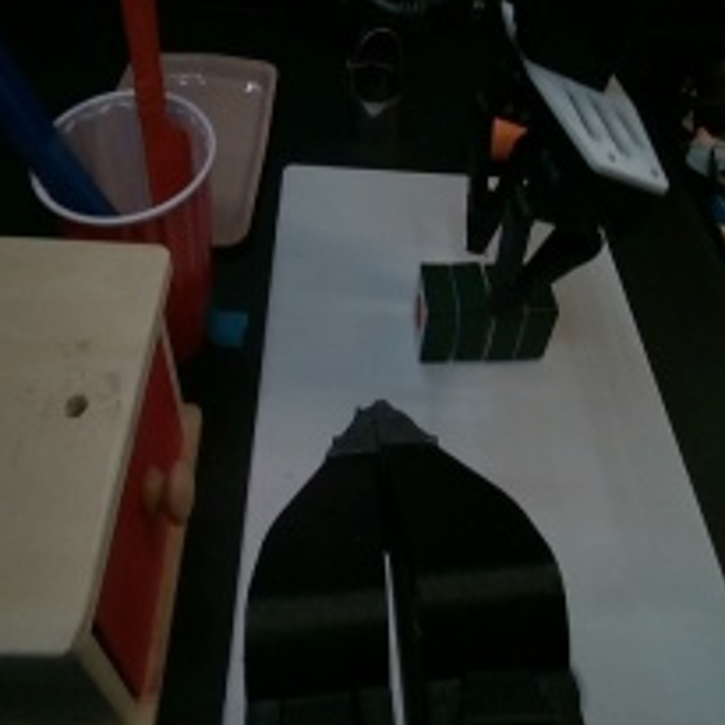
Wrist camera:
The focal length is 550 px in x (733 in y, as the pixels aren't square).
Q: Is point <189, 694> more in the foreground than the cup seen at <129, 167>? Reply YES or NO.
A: YES
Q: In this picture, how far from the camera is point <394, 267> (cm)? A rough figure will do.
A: 33 centimeters
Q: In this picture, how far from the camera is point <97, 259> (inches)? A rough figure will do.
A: 8 inches
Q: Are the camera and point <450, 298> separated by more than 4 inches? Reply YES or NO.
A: YES
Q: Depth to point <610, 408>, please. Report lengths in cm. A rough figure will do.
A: 28 centimeters
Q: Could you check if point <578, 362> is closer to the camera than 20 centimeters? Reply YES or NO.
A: NO
